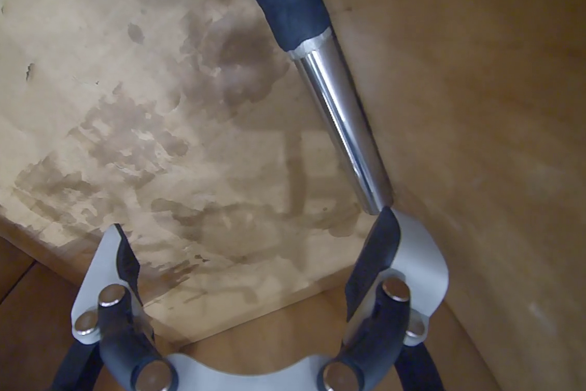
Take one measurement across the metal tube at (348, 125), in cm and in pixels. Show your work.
True size ≈ 1.8 cm
Edge pixels: (330, 134), (366, 118)
Size in the image = √((366 - 330)² + (134 - 118)²) = 39 px
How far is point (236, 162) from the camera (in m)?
0.132
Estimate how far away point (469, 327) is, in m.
0.119
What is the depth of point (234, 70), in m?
0.106
